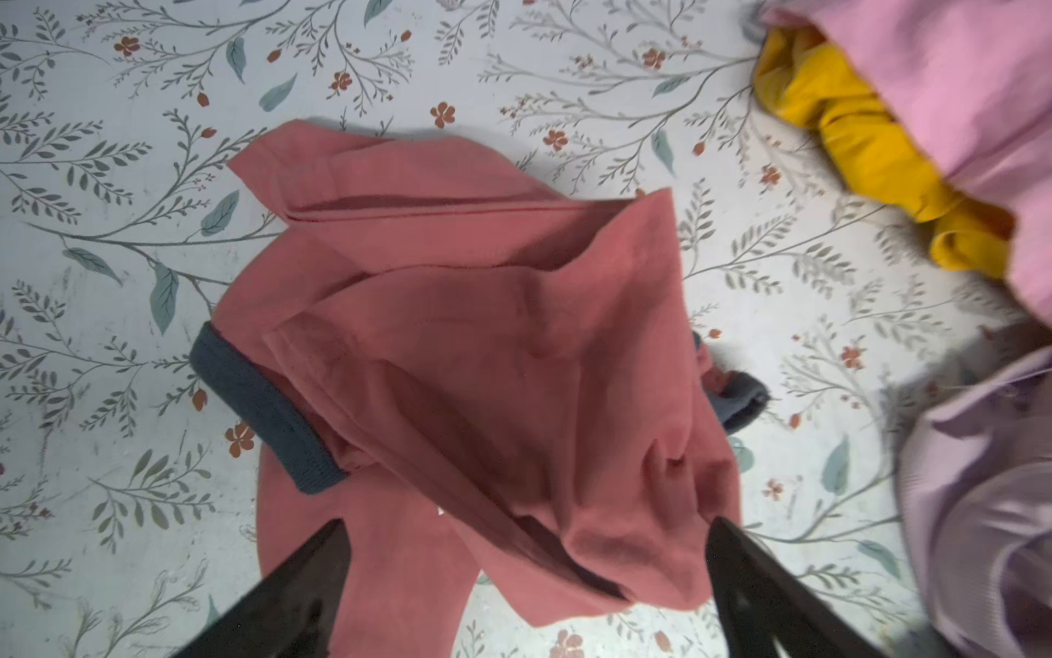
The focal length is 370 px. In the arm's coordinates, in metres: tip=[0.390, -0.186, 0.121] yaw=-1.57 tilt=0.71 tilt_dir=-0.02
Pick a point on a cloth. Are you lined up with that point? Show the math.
Cloth: pixel (951, 60)
Where the gripper would land, going straight down: (519, 502)
Offset right in the picture ~ 0.215 m
Offset up in the picture ~ 0.192 m
Picture right, in the arm's axes = (cos(yaw), sin(yaw)) = (cos(-1.57), sin(-1.57)) = (0.001, -1.000)
Picture up, in the arm's axes = (-sin(yaw), cos(yaw)) = (1.000, 0.001)
Move = offset right * picture right + offset up * picture up = 0.215 * (0.001, -1.000) + 0.192 * (1.000, 0.001) = (0.192, -0.215) m
Target = tip + move = (0.390, -0.186) + (0.192, -0.215) = (0.582, -0.401) m
Length of the move = sqrt(0.192**2 + (-0.215)**2) = 0.288 m
Lined up (within 0.02 m)? 0.288 >= 0.02, so no
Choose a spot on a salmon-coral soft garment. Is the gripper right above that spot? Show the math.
Salmon-coral soft garment: pixel (407, 305)
Where the gripper would land, going straight down: (519, 502)
Offset right in the picture ~ -0.048 m
Offset up in the picture ~ 0.074 m
Picture right, in the arm's axes = (cos(yaw), sin(yaw)) = (cos(-1.57), sin(-1.57)) = (0.001, -1.000)
Picture up, in the arm's axes = (-sin(yaw), cos(yaw)) = (1.000, 0.001)
Move = offset right * picture right + offset up * picture up = -0.048 * (0.001, -1.000) + 0.074 * (1.000, 0.001) = (0.074, 0.048) m
Target = tip + move = (0.390, -0.186) + (0.074, 0.048) = (0.464, -0.138) m
Length of the move = sqrt(0.074**2 + 0.048**2) = 0.088 m
Lined up (within 0.02 m)? 0.088 >= 0.02, so no
